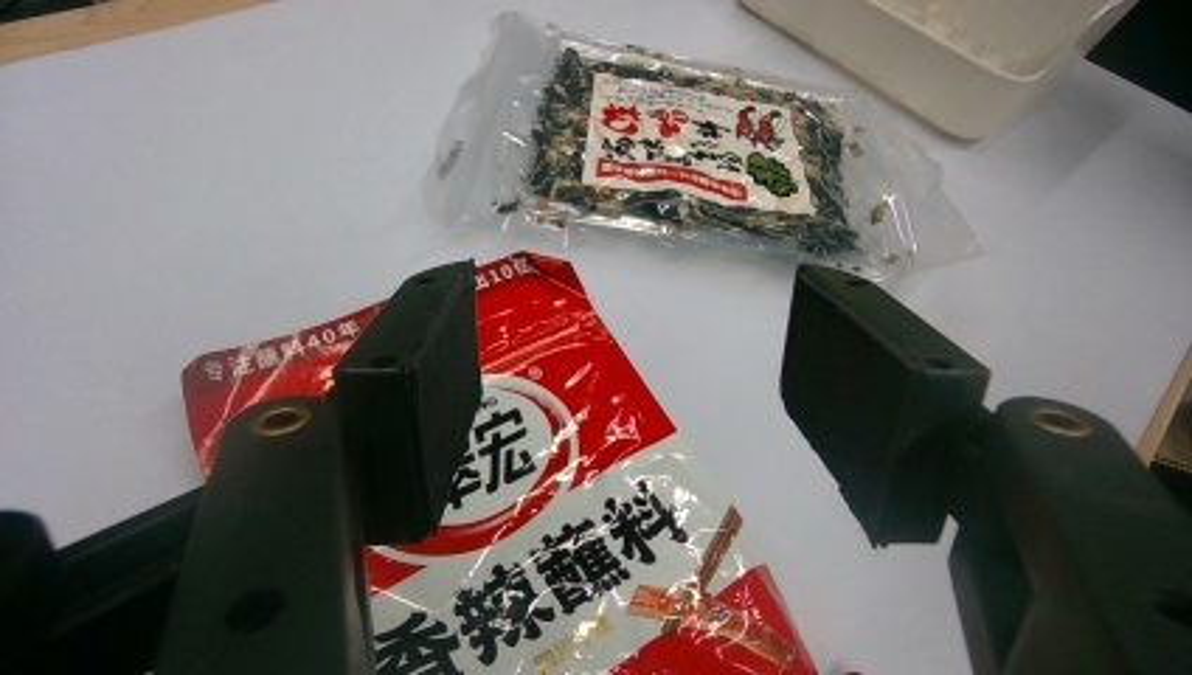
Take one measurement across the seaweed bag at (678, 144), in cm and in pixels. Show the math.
Actual size: about 27.0 cm
Endpoints: (451, 114), (939, 179)
Size in the image = sqrt((939 - 451)^2 + (179 - 114)^2) = 492 px
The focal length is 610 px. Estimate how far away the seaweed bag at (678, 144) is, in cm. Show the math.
Distance = focal length * actual size / size in the image = 610 * 27.0 / 492 = 33.5 cm
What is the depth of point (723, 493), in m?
0.230
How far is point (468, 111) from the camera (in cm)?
33.3
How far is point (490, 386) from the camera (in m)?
0.237
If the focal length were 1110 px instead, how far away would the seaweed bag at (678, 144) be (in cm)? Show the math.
Distance = focal length * actual size / size in the image = 1110 * 27.0 / 492 = 60.9 cm
